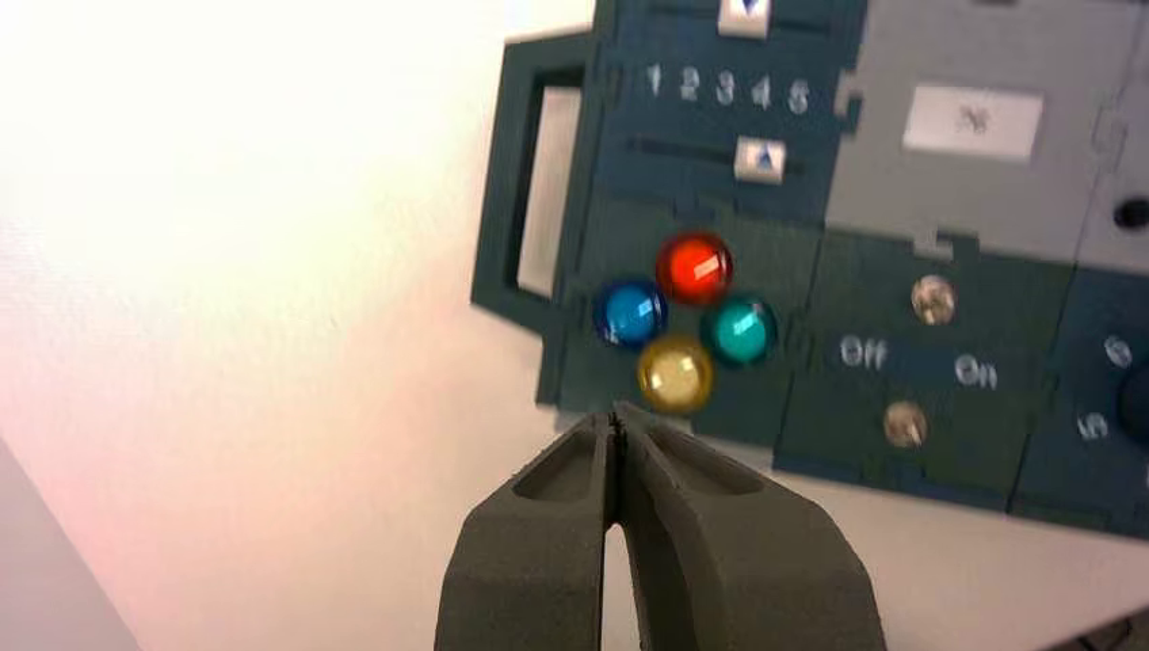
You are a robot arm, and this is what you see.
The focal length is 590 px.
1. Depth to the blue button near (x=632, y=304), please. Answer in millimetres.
Seen from the camera, the blue button near (x=632, y=304) lies at a depth of 247 millimetres.
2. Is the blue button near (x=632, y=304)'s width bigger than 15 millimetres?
yes
